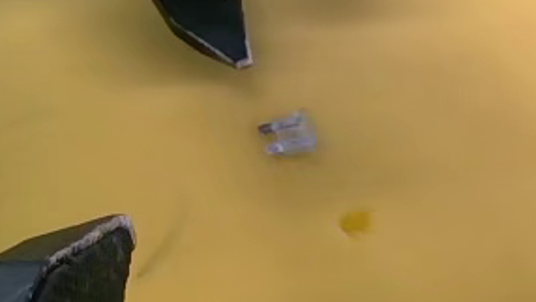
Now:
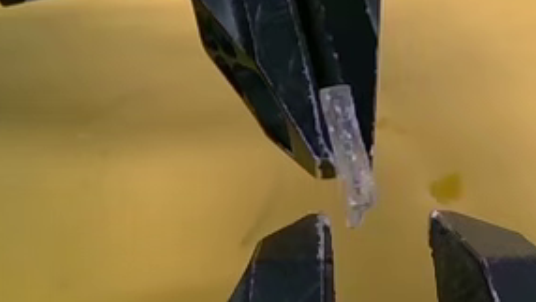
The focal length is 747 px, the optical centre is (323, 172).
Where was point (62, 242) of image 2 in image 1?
out of view
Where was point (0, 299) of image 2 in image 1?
out of view
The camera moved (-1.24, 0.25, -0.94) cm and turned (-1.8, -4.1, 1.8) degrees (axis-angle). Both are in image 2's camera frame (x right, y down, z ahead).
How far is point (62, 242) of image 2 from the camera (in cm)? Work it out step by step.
Match in image 1: out of view, so can't triangulate
Depth by eye ≈ 22.4 cm
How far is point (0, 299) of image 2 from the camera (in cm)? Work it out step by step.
Match in image 1: out of view, so can't triangulate
Depth by eye ≈ 20.9 cm
